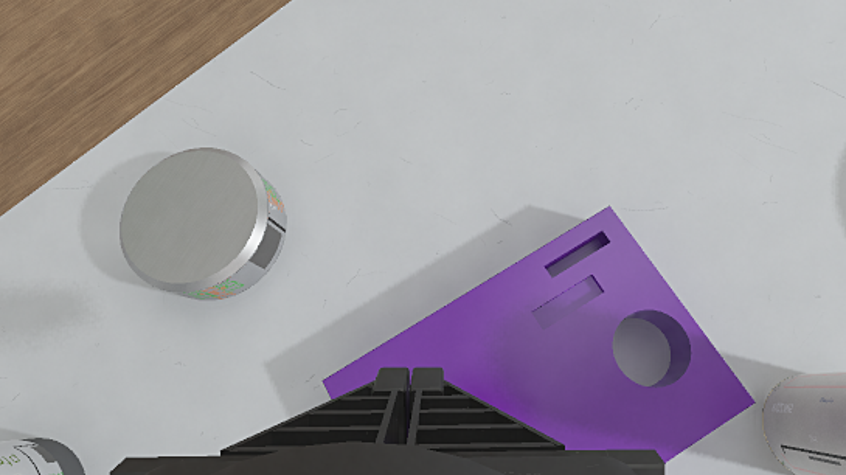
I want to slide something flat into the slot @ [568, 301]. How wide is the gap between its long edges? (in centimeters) 1.1 cm
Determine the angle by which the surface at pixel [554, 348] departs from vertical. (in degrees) 90°
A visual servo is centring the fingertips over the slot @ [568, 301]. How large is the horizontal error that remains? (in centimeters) 7.7 cm
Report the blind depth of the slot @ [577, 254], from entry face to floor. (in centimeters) 1.5 cm
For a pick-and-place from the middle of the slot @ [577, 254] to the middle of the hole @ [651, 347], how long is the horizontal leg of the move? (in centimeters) 5.8 cm
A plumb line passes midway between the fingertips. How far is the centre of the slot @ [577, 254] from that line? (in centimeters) 9.8 cm
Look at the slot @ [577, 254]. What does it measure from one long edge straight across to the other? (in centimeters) 0.8 cm
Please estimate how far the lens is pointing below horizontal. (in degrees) 72°
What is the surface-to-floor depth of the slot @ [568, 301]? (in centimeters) 0.4 cm
